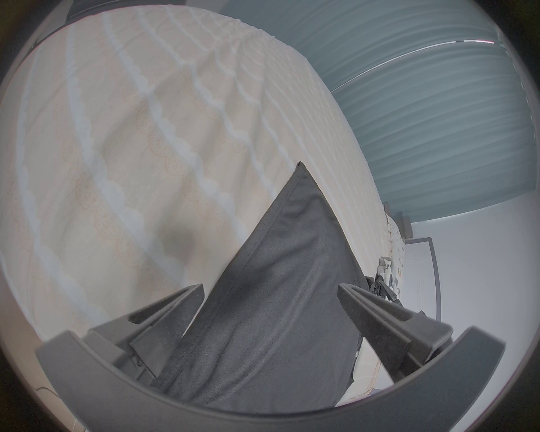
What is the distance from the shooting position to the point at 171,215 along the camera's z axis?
0.368ft

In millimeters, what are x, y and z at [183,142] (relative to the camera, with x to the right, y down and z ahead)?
(-88, -75, 127)

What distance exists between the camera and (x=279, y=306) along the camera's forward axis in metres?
0.163

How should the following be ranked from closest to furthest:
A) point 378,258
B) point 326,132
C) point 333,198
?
point 333,198 → point 326,132 → point 378,258

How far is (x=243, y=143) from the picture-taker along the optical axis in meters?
0.178

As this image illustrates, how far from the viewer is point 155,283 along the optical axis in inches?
3.62

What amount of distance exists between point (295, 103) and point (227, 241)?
39.1 cm

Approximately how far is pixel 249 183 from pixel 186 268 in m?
0.116

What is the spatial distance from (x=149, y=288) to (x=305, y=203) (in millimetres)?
229

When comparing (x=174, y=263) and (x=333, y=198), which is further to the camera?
(x=333, y=198)

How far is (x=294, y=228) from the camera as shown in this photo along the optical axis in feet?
0.682

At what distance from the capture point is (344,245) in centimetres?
32.4

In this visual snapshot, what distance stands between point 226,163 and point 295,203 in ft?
0.383

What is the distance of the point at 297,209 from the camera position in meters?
0.222

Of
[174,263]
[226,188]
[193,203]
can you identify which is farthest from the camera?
[226,188]

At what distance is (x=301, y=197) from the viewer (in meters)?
0.235

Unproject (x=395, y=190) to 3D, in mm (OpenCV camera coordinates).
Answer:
(1408, -289, 1306)

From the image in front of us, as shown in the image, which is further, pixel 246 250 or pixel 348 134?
pixel 348 134

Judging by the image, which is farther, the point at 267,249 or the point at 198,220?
the point at 267,249

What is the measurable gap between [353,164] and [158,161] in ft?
2.419

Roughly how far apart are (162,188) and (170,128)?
0.222ft

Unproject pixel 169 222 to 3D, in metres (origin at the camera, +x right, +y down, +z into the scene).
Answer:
(-0.085, 0.005, 0.110)

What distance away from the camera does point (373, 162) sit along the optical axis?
1.259 m
